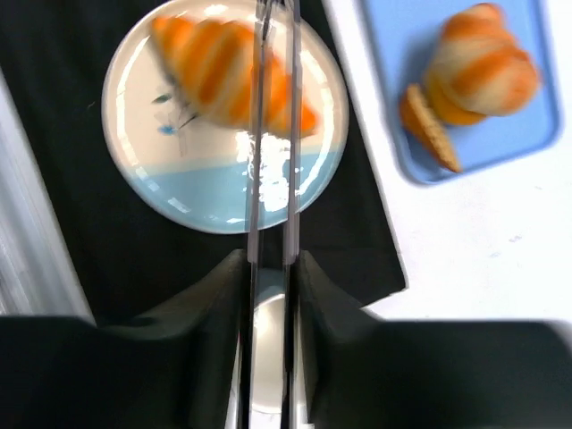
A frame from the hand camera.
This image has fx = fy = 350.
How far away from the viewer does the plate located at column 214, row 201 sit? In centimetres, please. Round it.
About 31 cm.

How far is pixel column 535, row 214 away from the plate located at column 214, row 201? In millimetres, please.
Estimated: 388 mm.

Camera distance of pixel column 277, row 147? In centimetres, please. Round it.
Maybe 32 cm.

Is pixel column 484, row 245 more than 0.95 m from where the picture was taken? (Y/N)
N.

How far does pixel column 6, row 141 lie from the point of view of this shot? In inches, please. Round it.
11 in, roughly.

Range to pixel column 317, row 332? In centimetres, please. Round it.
7 cm or so.

